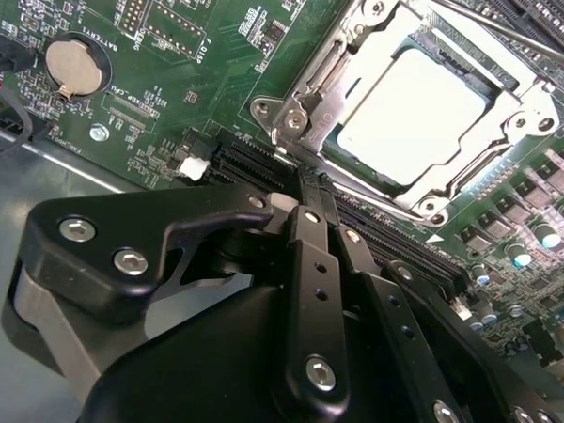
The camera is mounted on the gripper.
the thin metal lever rod at (x=509, y=30) range from camera - 12.3cm
point (x=133, y=278) range from camera - 6.7cm
the cpu cover at (x=514, y=115) range from camera - 13.5cm
the coin battery at (x=75, y=65) range from camera - 13.3cm
point (x=101, y=346) range from camera - 6.4cm
point (x=110, y=164) range from camera - 16.4cm
